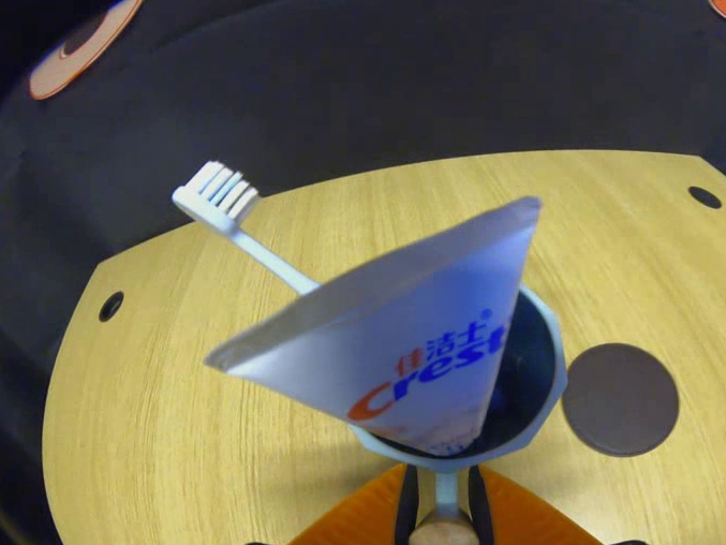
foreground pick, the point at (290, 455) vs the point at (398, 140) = The point at (290, 455)
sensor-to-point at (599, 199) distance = 31.9 centimetres
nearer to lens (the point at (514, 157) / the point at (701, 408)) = The point at (701, 408)
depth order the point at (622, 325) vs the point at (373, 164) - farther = The point at (373, 164)
